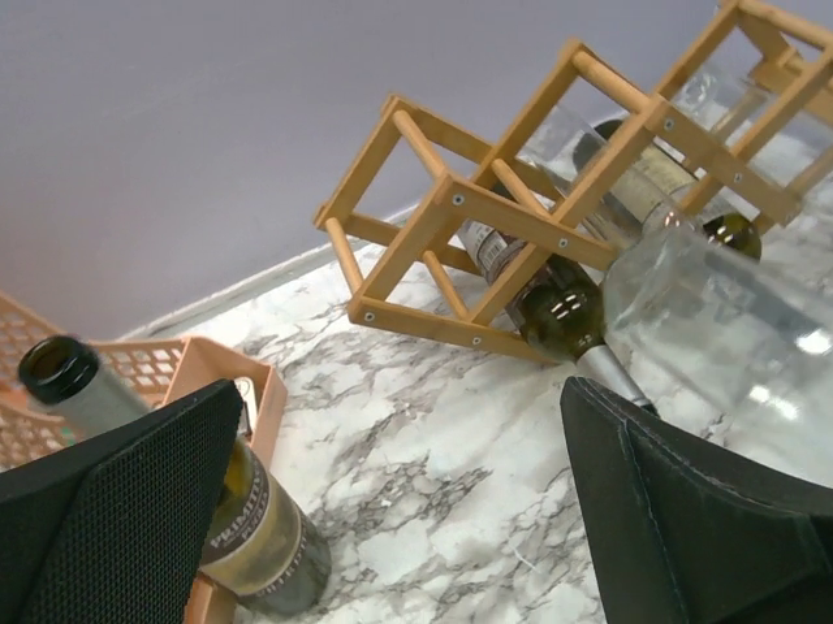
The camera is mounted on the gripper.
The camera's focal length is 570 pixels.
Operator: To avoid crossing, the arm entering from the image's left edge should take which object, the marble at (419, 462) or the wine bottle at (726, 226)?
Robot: The marble.
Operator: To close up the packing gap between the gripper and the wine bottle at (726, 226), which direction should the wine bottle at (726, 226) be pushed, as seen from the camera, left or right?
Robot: Left.
